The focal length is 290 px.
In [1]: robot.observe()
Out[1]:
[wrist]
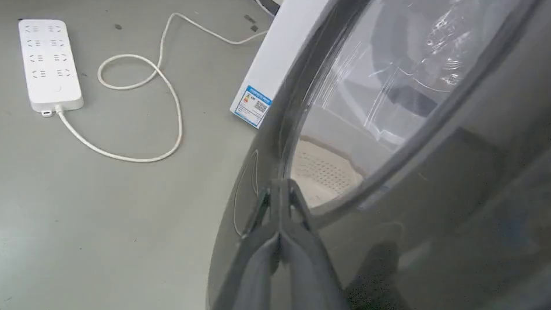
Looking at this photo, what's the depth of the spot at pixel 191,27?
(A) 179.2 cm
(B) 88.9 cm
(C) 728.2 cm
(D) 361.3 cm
(B) 88.9 cm
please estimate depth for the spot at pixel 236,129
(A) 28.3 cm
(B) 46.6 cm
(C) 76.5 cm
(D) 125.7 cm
(C) 76.5 cm
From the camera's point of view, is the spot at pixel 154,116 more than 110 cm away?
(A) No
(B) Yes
(A) No
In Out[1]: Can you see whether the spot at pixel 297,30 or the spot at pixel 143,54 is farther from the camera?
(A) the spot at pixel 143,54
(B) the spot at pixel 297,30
(A) the spot at pixel 143,54
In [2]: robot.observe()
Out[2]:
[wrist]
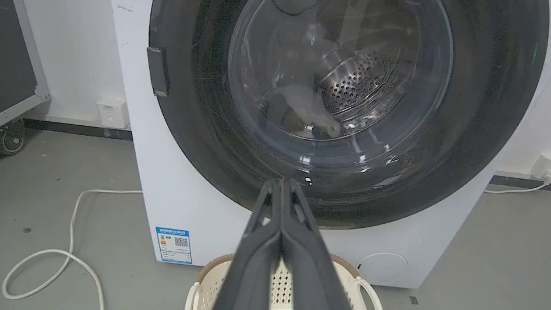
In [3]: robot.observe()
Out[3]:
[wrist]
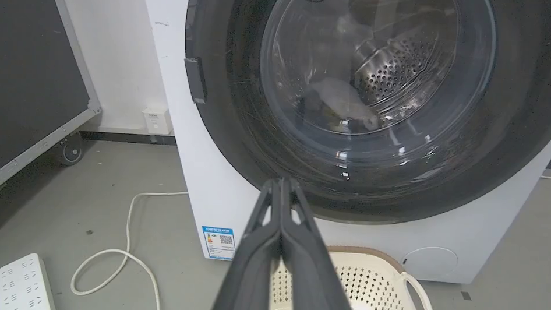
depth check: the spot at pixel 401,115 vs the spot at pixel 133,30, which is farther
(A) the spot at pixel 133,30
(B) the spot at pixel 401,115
(A) the spot at pixel 133,30
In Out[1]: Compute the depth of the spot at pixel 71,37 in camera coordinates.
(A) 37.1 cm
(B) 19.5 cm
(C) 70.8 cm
(C) 70.8 cm
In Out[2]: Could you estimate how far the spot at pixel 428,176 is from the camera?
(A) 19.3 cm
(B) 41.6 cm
(B) 41.6 cm
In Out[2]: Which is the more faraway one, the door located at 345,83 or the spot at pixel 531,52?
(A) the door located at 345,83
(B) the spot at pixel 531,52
(A) the door located at 345,83
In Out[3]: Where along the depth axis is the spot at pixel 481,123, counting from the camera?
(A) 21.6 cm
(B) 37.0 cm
(B) 37.0 cm
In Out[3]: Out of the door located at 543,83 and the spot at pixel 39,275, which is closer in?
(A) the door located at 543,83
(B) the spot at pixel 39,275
(A) the door located at 543,83
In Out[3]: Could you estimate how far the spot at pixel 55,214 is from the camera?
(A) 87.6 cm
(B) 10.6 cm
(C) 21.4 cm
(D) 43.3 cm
(A) 87.6 cm
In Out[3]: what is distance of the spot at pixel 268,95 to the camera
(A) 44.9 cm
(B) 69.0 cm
(A) 44.9 cm
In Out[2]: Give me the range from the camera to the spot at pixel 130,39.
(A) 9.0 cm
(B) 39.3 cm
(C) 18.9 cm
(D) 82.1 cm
(B) 39.3 cm
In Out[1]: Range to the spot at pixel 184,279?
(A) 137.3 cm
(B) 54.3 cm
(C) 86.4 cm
(B) 54.3 cm
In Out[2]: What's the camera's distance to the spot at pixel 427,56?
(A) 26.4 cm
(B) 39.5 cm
(B) 39.5 cm
